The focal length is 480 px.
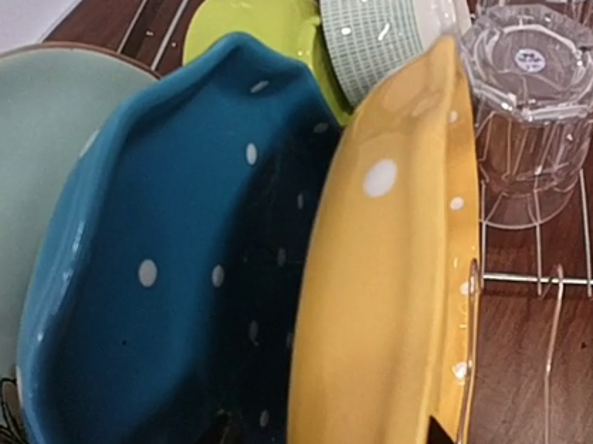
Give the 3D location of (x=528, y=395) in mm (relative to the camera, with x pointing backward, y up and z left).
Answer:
(-226, -95, -124)

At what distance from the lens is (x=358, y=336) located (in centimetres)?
6.9

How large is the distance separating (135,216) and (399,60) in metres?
0.16

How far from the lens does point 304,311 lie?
7.8cm

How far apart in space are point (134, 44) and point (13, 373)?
17.3 centimetres

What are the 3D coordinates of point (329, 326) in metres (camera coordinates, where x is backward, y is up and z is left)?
(-0.073, -0.016, -0.005)

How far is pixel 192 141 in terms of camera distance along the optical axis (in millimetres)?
129

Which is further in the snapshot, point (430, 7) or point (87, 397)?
point (430, 7)

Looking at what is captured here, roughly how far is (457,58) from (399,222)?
0.170 ft

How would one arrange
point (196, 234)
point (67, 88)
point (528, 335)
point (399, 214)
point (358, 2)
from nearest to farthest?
point (399, 214) → point (196, 234) → point (67, 88) → point (358, 2) → point (528, 335)

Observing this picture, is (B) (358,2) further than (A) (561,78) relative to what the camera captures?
Yes

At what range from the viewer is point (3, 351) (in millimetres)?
145

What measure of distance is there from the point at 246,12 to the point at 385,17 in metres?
0.07

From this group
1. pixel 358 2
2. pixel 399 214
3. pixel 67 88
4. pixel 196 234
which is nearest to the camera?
pixel 399 214

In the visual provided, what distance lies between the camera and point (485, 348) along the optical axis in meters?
0.24

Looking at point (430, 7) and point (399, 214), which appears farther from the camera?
point (430, 7)

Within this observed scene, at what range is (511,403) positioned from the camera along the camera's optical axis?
226 millimetres

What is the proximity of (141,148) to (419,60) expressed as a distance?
0.07 meters

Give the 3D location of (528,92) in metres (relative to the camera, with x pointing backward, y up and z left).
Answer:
(-0.172, 0.051, -0.093)

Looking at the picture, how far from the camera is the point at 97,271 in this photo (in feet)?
0.31

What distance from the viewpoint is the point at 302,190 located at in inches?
7.88

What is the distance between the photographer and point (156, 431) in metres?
0.11
